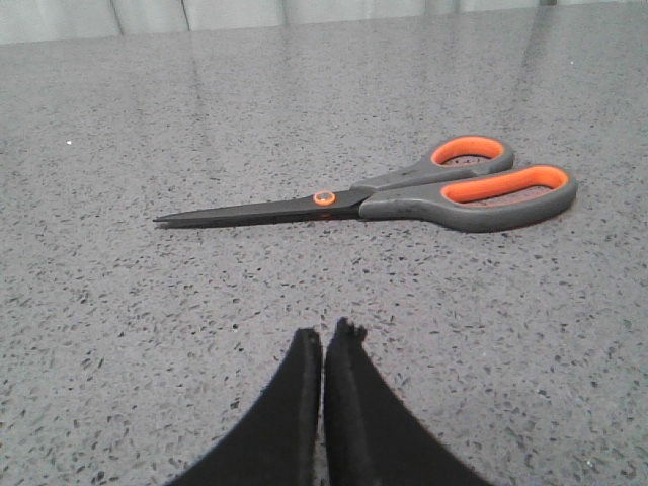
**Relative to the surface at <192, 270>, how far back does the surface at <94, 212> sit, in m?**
about 0.042 m

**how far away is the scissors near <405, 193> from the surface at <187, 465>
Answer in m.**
about 0.148 m

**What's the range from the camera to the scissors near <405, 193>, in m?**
about 0.238 m

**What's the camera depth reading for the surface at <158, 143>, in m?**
about 0.320 m

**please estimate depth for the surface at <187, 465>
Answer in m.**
about 0.142 m

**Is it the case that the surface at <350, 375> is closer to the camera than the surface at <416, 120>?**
yes

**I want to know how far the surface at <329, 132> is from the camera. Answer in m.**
about 0.324 m

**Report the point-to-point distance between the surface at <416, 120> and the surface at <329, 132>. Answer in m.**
about 0.059 m

